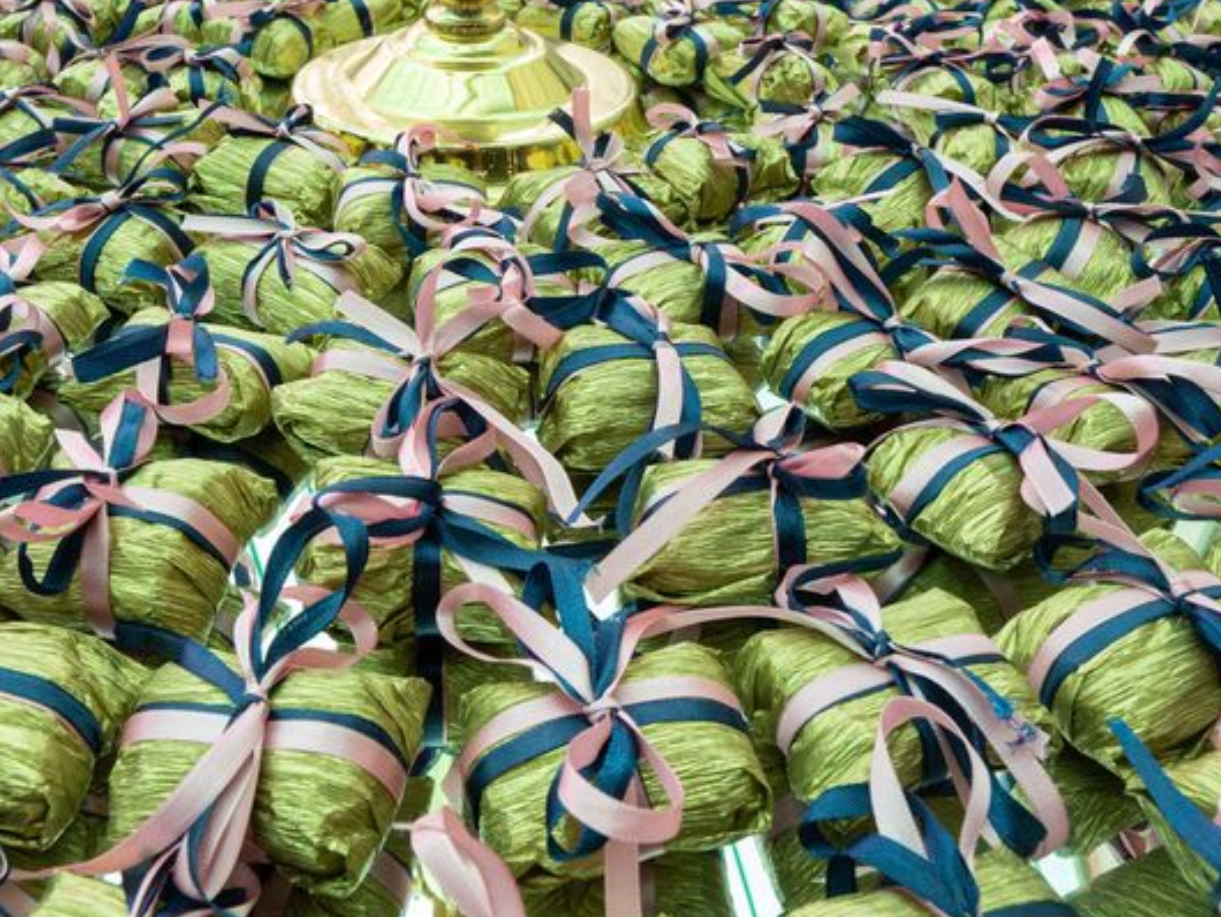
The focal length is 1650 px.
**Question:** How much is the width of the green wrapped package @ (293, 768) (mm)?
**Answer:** 68 millimetres

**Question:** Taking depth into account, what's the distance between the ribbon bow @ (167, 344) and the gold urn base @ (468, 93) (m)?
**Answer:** 0.222 metres

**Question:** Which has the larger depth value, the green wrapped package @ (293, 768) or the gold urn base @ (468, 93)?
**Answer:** The gold urn base

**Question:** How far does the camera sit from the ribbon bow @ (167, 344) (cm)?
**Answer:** 49.9 centimetres

